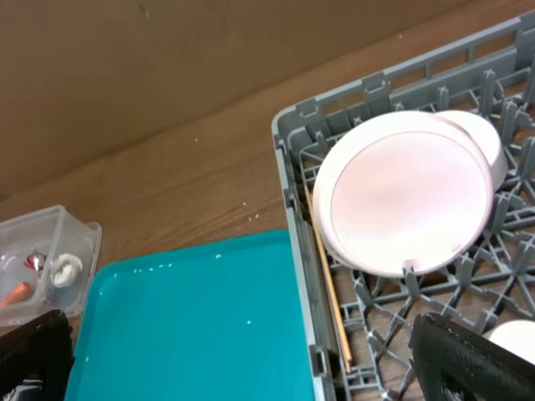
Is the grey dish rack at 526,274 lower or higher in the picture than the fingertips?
Higher
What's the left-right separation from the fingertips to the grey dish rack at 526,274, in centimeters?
30.1 centimeters right
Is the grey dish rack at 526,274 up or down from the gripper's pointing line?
Down
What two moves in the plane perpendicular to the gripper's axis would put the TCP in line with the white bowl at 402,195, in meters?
0.161 meters right, 0.077 meters down
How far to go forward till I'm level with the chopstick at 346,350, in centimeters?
23.3 centimeters
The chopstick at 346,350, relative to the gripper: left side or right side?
Right
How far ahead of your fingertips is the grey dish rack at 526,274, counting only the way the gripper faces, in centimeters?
24.4 centimeters
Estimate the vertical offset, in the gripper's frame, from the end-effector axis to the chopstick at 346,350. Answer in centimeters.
25.8 centimeters down
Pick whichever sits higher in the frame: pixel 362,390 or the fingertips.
The fingertips
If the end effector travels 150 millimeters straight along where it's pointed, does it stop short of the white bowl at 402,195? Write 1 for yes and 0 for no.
1
